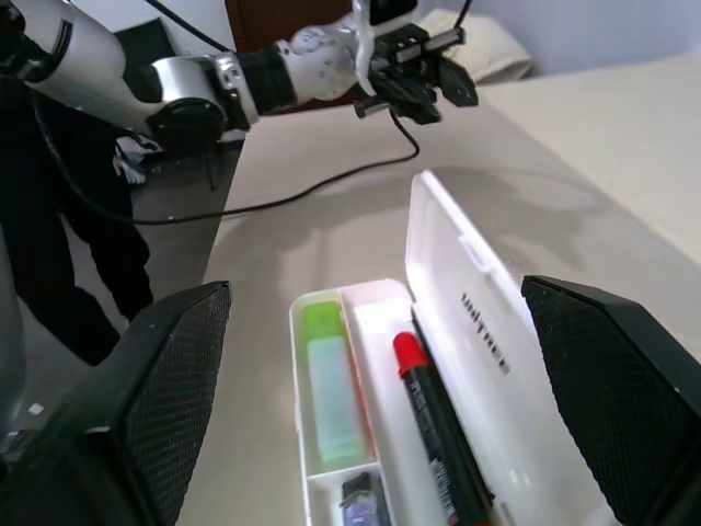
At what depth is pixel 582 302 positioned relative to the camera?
77 millimetres

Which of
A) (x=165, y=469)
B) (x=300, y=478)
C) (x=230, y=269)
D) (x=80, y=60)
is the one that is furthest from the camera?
(x=230, y=269)

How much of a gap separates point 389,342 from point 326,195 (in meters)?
0.215

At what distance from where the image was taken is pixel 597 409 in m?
0.072

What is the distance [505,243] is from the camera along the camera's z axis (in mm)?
363

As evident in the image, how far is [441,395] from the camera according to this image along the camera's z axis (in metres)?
0.240

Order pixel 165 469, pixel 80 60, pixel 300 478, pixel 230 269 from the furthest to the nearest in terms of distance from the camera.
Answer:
pixel 230 269 → pixel 80 60 → pixel 300 478 → pixel 165 469

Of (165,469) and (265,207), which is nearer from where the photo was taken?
(165,469)

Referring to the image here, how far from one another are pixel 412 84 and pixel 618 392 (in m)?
0.304

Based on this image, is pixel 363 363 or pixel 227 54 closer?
pixel 363 363

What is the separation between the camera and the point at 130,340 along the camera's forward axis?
68mm

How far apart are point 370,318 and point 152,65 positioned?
25.9cm

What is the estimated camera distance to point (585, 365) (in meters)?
0.076

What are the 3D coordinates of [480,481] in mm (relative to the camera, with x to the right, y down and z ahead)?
(64, 104, 203)

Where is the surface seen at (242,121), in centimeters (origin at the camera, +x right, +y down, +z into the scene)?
(-8.7, -12.1, 36.7)

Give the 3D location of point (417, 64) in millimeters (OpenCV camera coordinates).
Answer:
(57, -155, 333)

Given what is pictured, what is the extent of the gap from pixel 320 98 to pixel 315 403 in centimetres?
25.9

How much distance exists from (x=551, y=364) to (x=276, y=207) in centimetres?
38.7

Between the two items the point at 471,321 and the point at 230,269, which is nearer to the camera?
the point at 471,321

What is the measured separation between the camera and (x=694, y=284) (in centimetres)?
29.6

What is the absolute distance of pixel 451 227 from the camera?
0.231m

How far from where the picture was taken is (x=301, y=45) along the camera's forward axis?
0.350m

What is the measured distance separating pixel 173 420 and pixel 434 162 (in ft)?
1.514
